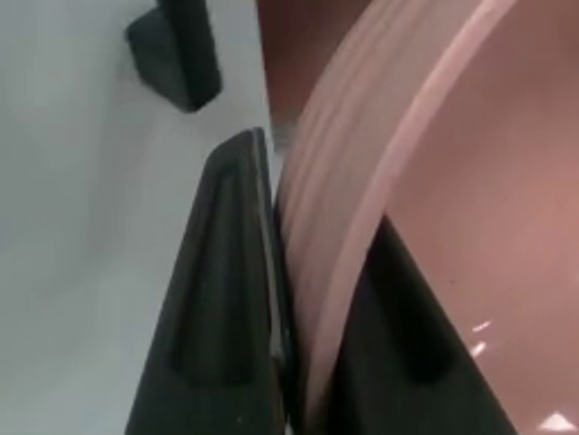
Operator: i need the depth for pixel (154, 143)
Roughly is fine.
Robot: 218 mm
Operator: What's the range from the camera to pixel (150, 134)? Roughly is fine.
Robot: 213 mm
Operator: How much farther than pixel (360, 148) is pixel (473, 293) from the camera? Roughly is fine.
Robot: 81 mm
Operator: Compute the depth of pixel (197, 422) in camera coordinates. Roughly is fine.
Robot: 71 mm
Operator: Camera distance of pixel (525, 318)? Roughly is fine.
Robot: 168 mm
